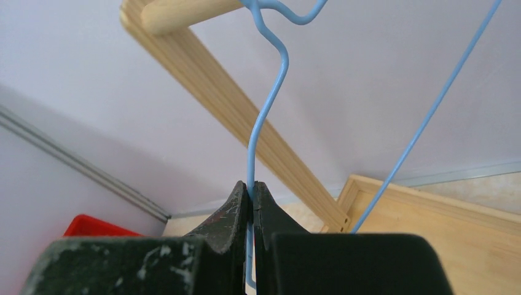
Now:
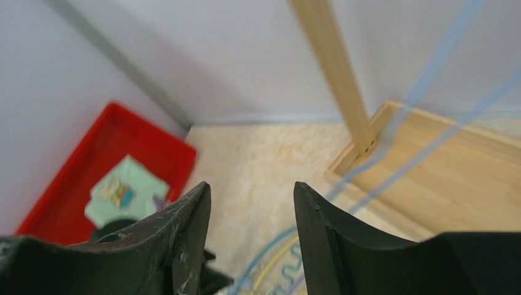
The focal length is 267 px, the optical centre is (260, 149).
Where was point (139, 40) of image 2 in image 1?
[106, 150]
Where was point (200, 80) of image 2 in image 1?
[171, 176]
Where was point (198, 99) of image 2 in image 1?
[172, 193]
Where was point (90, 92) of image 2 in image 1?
[57, 209]
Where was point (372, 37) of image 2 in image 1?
[321, 125]
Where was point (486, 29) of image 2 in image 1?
[417, 109]
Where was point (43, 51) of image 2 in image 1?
[6, 180]
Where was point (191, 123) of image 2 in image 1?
[168, 215]
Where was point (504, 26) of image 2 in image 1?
[431, 105]
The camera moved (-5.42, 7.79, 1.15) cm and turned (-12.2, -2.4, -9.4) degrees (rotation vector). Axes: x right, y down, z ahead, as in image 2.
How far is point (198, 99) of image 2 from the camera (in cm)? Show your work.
Same point in image 1: (172, 193)
Lens distortion: small
With the camera's turn undone = (172, 193) rotated by (12.2, 2.4, 9.4) degrees = (184, 122)
Parallax in y = 122 - 99 = 23 px
Pixels from centre = 122 - 149 = -27 px
Depth = (focal length × move down - pixels from centre × move ahead) / parallax = (267 × 7.79 - (-27) × 1.15) / 23 = (2079.93 - (-31.05)) / 23 = 2110.98 / 23 = 91.8 cm
